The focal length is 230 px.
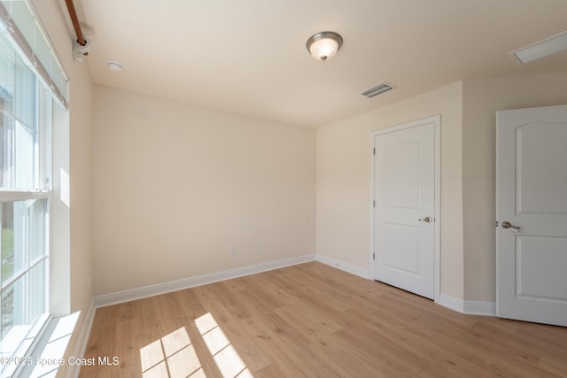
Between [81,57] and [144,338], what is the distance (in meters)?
2.32

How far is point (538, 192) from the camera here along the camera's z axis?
2209 mm

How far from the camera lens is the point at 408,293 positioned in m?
2.91

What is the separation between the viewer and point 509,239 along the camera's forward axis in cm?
229

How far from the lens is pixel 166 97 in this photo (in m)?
2.93

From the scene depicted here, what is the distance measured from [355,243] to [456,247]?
53.1 inches

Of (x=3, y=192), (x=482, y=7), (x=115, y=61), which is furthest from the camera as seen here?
(x=115, y=61)

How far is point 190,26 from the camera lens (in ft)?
5.47

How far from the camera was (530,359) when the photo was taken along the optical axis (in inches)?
69.2

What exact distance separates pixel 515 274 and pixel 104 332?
3925 mm

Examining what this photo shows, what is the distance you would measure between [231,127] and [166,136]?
3.04 ft

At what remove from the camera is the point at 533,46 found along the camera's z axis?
74.1 inches

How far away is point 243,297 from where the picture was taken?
9.09 feet

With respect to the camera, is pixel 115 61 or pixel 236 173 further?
pixel 236 173

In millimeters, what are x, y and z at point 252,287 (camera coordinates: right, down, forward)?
(-421, 1317, 3086)

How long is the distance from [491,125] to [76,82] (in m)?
3.85

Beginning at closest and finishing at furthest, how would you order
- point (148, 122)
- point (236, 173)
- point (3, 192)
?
1. point (3, 192)
2. point (148, 122)
3. point (236, 173)

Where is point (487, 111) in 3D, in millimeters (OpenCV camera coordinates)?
(2150, -812, 2426)

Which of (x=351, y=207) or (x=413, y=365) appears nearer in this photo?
(x=413, y=365)

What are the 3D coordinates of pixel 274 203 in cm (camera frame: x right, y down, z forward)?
(-16, 24, 390)

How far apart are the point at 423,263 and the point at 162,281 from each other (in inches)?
128

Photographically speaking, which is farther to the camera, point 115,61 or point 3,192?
point 115,61

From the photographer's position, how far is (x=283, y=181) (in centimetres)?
401
